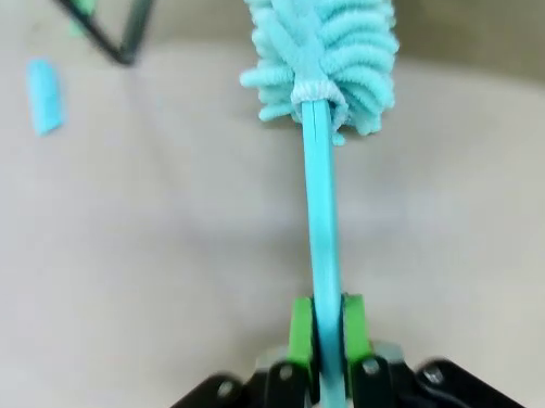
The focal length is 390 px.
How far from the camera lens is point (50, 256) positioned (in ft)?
0.674

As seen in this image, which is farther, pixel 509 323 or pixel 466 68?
pixel 466 68

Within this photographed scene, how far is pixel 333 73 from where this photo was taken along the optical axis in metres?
0.149

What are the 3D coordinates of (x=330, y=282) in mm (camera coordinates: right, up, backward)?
(20, -28, -136)

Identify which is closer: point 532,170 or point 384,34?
point 384,34

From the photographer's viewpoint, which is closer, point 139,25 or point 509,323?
point 509,323

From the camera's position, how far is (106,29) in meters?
0.221

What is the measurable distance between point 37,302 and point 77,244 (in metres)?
0.047

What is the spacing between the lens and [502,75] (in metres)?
0.205

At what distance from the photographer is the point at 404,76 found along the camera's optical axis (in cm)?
20.7

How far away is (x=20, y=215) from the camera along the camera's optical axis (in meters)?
0.210

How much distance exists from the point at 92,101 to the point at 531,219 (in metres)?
0.267

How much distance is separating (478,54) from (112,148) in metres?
0.225

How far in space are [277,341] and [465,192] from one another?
0.420 feet

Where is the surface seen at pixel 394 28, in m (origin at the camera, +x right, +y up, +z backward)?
(0.071, 0.105, -0.212)

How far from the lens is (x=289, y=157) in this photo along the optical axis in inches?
8.05

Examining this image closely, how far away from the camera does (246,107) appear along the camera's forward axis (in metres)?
0.209
